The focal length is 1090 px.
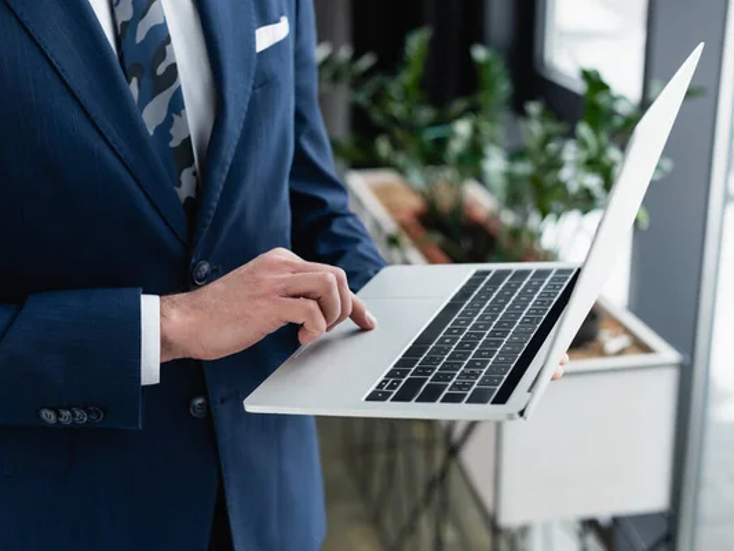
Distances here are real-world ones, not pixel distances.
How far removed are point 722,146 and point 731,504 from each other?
729 millimetres

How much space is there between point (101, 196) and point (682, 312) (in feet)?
5.09

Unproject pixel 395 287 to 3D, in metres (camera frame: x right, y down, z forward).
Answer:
(0.03, 0.01, 1.29)

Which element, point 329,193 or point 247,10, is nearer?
point 247,10

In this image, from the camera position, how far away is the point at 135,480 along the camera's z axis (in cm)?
119

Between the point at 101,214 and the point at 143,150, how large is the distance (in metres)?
0.08

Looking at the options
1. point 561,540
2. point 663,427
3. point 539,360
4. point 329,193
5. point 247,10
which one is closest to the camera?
point 539,360

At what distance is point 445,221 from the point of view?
2.96 m

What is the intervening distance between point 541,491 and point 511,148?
181cm

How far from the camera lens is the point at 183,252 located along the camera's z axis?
1.13m

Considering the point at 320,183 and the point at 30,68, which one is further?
the point at 320,183

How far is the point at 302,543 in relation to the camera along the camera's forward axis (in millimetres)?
1364

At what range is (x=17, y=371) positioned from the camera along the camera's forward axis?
1.01m

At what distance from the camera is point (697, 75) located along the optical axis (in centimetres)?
210

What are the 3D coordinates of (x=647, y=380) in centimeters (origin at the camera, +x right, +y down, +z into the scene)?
(53, 20, 207)

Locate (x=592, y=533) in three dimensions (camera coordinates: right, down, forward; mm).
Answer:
(588, 672, 2838)

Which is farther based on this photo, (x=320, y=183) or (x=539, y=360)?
(x=320, y=183)

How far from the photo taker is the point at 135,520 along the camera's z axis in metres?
1.20

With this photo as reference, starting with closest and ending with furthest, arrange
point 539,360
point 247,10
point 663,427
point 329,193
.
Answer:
point 539,360 < point 247,10 < point 329,193 < point 663,427

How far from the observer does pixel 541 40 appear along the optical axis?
11.6ft

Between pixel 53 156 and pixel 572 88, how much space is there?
2.31 meters

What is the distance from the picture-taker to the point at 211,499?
121cm

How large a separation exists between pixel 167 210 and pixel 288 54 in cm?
28
